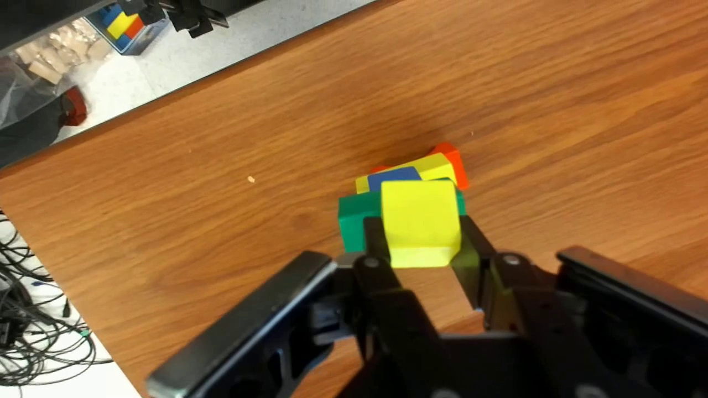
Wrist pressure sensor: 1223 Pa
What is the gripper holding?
A yellow block

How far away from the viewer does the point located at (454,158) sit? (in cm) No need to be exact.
The point located at (454,158) sits about 27 centimetres away.

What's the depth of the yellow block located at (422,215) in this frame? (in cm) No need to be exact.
Approximately 16 centimetres.

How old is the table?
Can't tell from the photo

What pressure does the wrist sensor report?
1223 Pa

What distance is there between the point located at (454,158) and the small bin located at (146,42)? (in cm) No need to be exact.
Somewhere around 96 centimetres.

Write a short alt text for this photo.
A robot gripper above a wood-grain table with colourful blocks.

